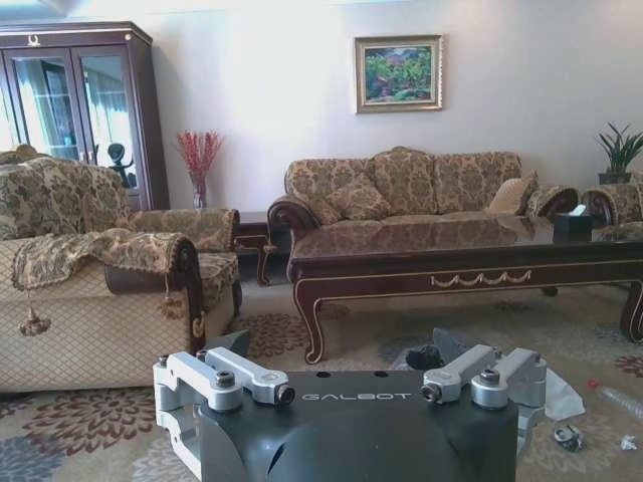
How do pixel (436, 15) and pixel (31, 214) compare, which is closer to the camera?
(1) pixel (31, 214)
(2) pixel (436, 15)
(1) pixel (31, 214)
How far is pixel (543, 149) from pixel (31, 214)?
(1) 397 centimetres
(2) 249 centimetres
(1) 397 centimetres
the depth at pixel (552, 108)?
(1) 366 centimetres
(2) 182 centimetres
(1) 366 centimetres
Is pixel (208, 66) farther from the camera than pixel (624, 263), or is it the other way around?
(1) pixel (624, 263)
(2) pixel (208, 66)
(2) pixel (208, 66)
what is distance of pixel (543, 149) to the camera
(1) 1622 centimetres
(2) 777 centimetres
(3) 373 centimetres
(3) 373 centimetres
